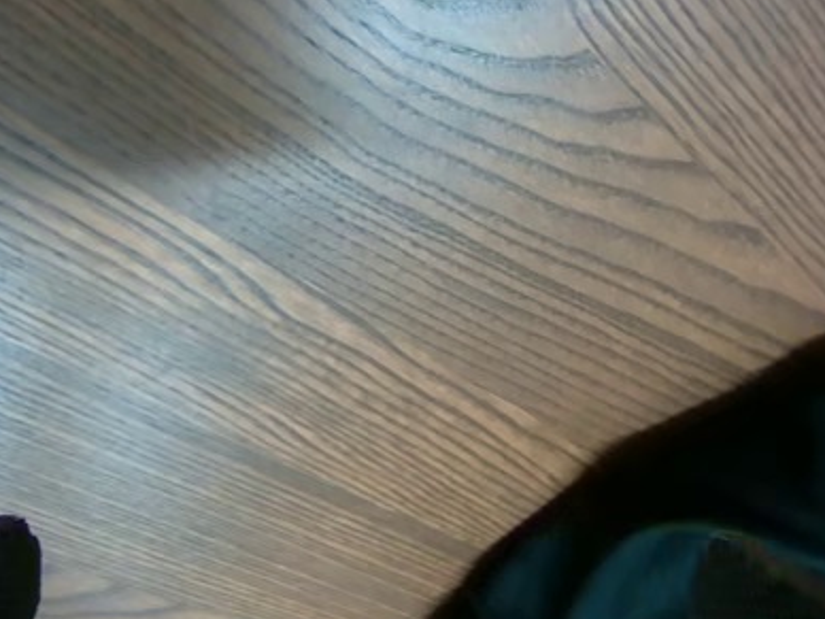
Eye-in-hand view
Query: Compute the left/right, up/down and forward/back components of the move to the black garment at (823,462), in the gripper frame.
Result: In the end effector's own frame, reaching the black garment at (823,462) takes a move of 21 centimetres to the right, 13 centimetres down and 18 centimetres forward.
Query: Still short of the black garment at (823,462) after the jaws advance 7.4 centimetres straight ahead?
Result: yes
